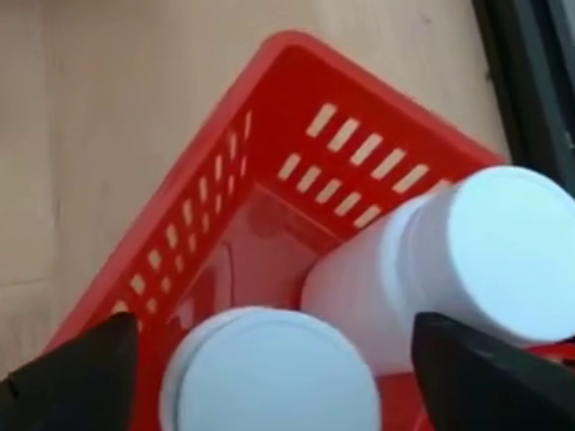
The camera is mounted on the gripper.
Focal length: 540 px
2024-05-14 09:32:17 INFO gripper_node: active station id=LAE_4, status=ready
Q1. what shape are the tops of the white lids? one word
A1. Round

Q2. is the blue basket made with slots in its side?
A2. It has slots, but it's red, not blue

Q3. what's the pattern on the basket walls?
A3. Rows of cut-out slots

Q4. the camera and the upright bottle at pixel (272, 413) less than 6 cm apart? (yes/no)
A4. no

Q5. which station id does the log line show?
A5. LAE_4

